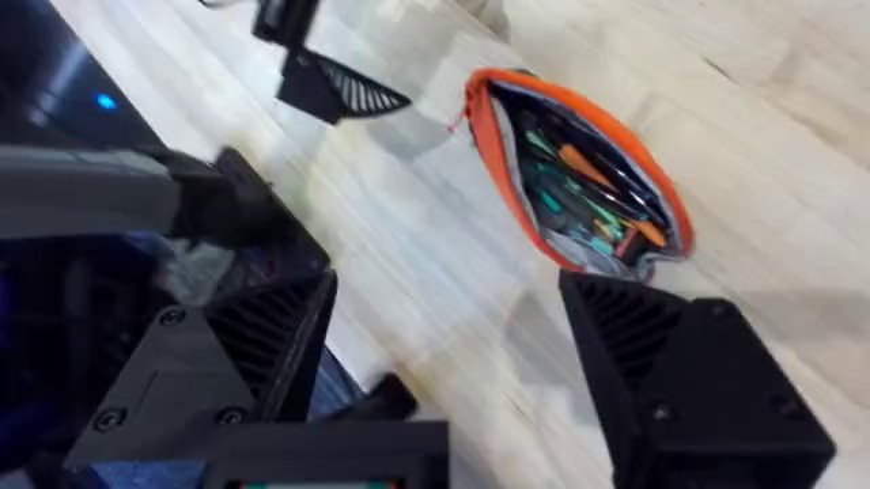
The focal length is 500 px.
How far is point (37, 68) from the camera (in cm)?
133.6
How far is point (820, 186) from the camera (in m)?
0.39
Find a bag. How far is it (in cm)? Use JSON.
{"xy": [585, 185], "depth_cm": 41.2}
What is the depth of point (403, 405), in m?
0.49
